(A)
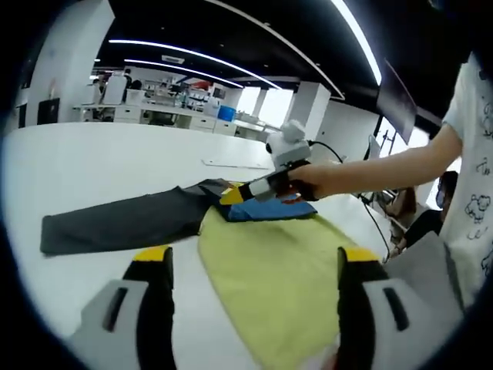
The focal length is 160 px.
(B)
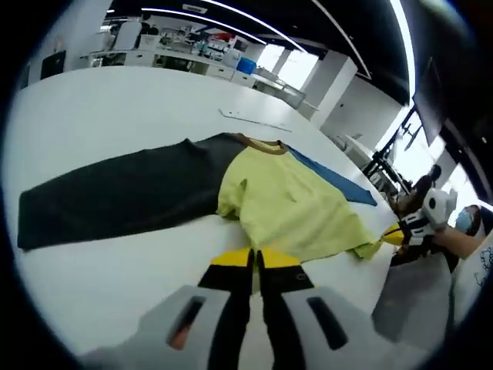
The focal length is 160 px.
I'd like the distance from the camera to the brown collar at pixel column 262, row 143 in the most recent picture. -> 0.38 metres
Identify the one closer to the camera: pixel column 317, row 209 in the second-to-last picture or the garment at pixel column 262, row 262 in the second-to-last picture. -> the garment at pixel column 262, row 262 in the second-to-last picture
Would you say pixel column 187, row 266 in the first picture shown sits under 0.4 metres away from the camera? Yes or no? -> yes
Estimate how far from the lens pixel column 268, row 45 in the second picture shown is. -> 5.57 metres
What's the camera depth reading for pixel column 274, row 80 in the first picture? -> 5.13 metres
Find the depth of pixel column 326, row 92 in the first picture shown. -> 4.18 metres
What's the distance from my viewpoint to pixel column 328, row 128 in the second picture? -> 4.71 metres
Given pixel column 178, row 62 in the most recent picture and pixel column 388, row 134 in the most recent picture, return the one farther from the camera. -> pixel column 388, row 134 in the most recent picture
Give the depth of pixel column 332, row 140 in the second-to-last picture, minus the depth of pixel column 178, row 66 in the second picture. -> 2.46 metres
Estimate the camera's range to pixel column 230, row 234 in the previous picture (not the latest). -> 0.27 metres
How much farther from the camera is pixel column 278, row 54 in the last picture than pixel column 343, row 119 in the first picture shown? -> 0.83 metres
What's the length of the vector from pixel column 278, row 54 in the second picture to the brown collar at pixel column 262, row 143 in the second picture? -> 7.21 metres
